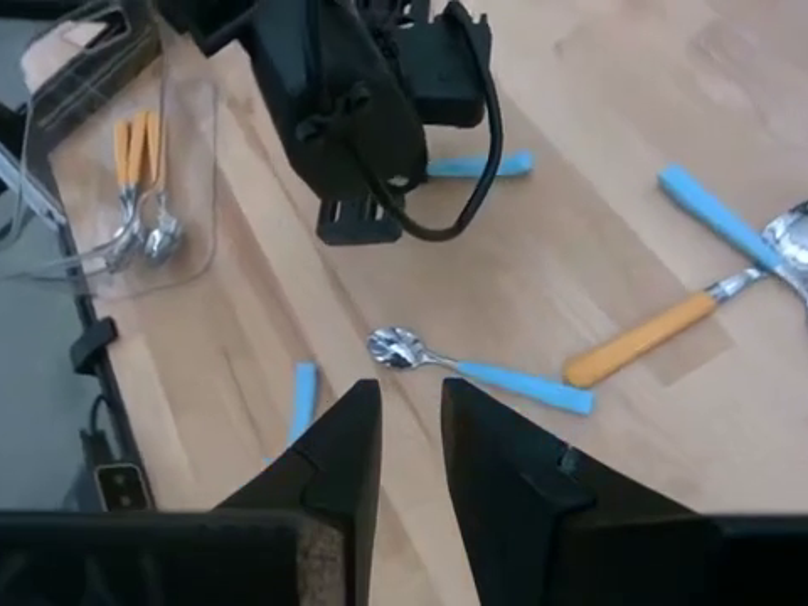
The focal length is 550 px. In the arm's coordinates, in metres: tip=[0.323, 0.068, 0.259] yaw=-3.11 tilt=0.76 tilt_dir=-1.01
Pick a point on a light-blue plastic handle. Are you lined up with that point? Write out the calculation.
Light-blue plastic handle: at (568, 398)
Where the gripper would land if lowered vertically: (556, 441)
Offset right in the image: about 0.010 m
Offset up in the image: about 0.026 m
Image right, in the arm's axes = (cos(yaw), sin(yaw)) = (cos(-3.11), sin(-3.11)) = (-1.000, -0.032)
Image up, in the arm's axes = (-sin(yaw), cos(yaw)) = (0.032, -1.000)
Move = offset right * image right + offset up * image up = 0.010 * (-1.000, -0.032) + 0.026 * (0.032, -1.000) = (-0.009, -0.026) m
Goal = tip + move = (0.323, 0.068) + (-0.009, -0.026) = (0.314, 0.042) m
Distance to move = sqrt((-0.009)^2 + (-0.026)^2) = 0.028 m
Lined up (within 0.02 m)? 0.028 >= 0.02, so no
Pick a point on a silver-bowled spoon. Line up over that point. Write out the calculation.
Silver-bowled spoon: at (399, 352)
Where the gripper would land if lowered vertically: (556, 441)
Offset right in the image: about -0.100 m
Offset up in the image: about 0.063 m
Image right, in the arm's axes = (cos(yaw), sin(yaw)) = (cos(-3.11), sin(-3.11)) = (-1.000, -0.032)
Image up, in the arm's axes = (-sin(yaw), cos(yaw)) = (0.032, -1.000)
Move = offset right * image right + offset up * image up = -0.100 * (-1.000, -0.032) + 0.063 * (0.032, -1.000) = (0.102, -0.060) m
Goal = tip + move = (0.323, 0.068) + (0.102, -0.060) = (0.425, 0.008) m
Distance to move = sqrt(0.102^2 + (-0.060)^2) = 0.118 m
Lined up already (within 0.02 m)? 0.118 >= 0.02, so no
